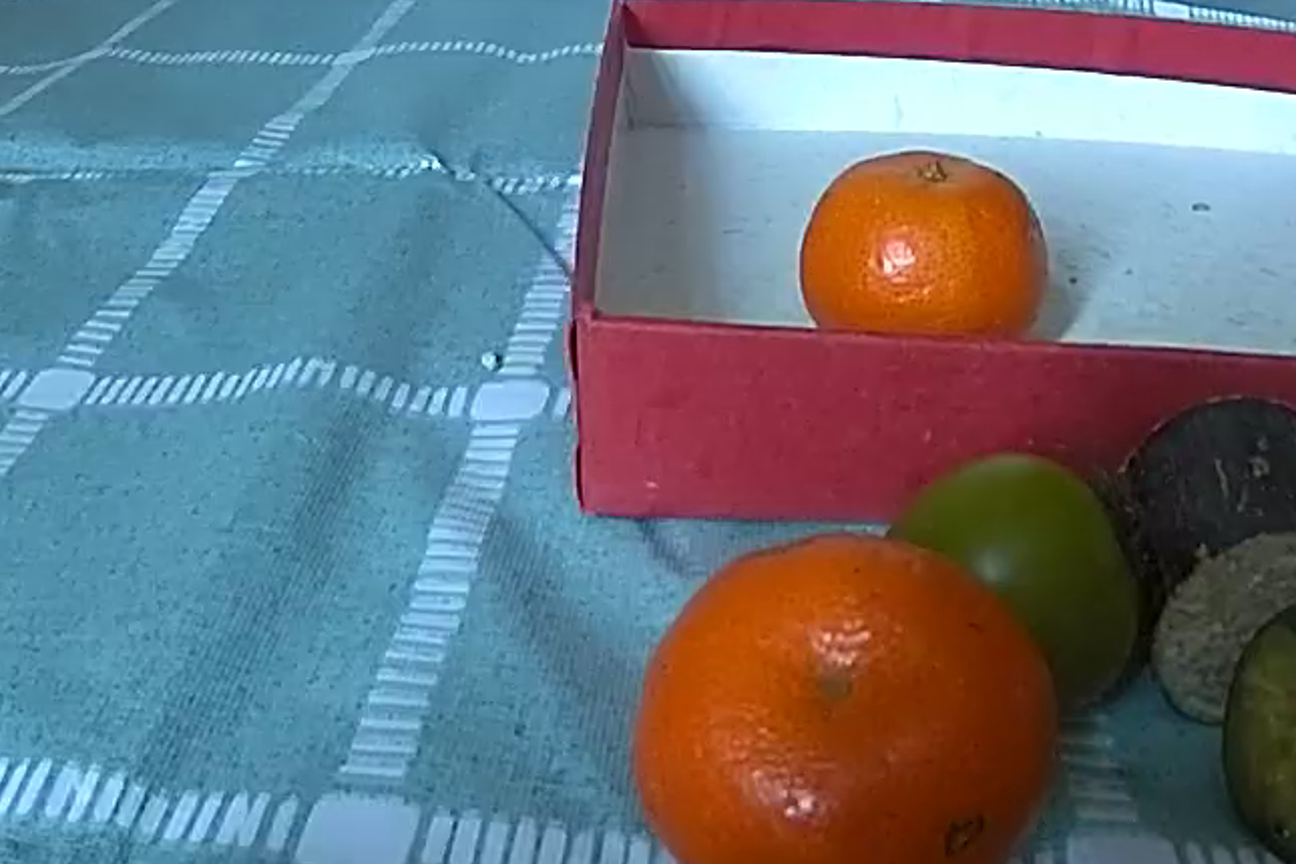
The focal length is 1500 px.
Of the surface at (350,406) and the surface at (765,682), the surface at (350,406) is lower.
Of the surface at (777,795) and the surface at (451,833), the surface at (451,833) is lower.
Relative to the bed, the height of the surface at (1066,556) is 0.026 m.
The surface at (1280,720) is 0.019 m above the bed.
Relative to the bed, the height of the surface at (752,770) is 0.026 m.
